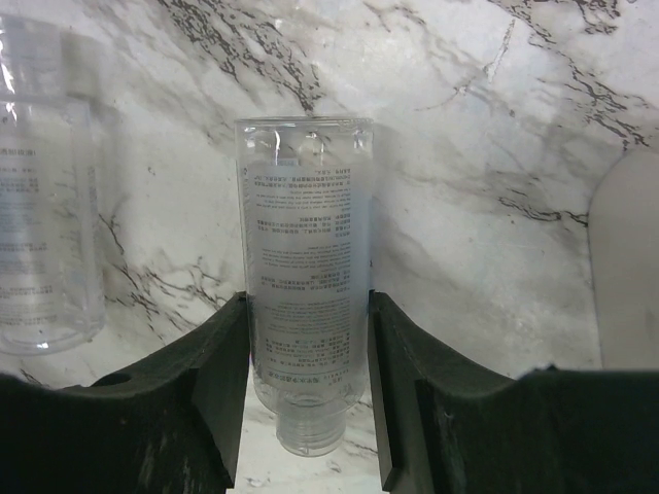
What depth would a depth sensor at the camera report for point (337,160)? The camera is 116 mm from point (337,160).
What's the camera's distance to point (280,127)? Its depth is about 113 mm.
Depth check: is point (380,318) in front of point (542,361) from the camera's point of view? Yep
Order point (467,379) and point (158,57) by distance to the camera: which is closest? That's point (467,379).
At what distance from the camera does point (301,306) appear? Point (301,306) sits about 125 mm away.
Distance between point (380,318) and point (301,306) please Around 25 mm, point to point.
